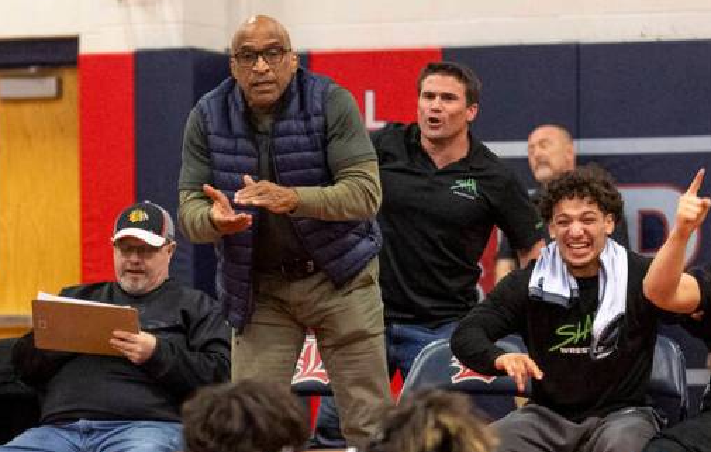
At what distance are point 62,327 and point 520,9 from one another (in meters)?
6.60

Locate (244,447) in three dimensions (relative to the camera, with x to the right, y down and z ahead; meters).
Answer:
(-0.27, 0.54, 10.51)

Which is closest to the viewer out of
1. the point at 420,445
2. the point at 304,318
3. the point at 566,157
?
the point at 420,445

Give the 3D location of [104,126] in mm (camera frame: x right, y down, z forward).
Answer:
(-1210, -483, 20812)

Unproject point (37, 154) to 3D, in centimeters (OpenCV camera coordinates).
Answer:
(-161, -36, 2184)

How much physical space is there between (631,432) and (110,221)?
791 centimetres

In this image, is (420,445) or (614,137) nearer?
(420,445)

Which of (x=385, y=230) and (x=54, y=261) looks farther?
(x=54, y=261)

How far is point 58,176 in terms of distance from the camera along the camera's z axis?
21.8m

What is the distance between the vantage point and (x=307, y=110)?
1370cm

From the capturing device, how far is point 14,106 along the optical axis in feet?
71.8

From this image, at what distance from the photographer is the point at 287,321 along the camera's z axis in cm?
1374

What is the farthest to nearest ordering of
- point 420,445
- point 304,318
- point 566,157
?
point 566,157 > point 304,318 > point 420,445

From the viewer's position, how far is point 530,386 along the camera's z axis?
45.1 feet

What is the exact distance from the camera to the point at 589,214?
531 inches

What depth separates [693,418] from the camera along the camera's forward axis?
13.3m

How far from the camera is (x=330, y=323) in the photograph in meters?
13.6

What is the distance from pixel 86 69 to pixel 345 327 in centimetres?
761

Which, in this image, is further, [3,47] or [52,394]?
[3,47]

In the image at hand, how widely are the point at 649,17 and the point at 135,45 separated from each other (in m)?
2.55

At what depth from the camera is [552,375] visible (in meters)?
13.6

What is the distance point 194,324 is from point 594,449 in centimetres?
187

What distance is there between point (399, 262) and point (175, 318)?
1.31 meters
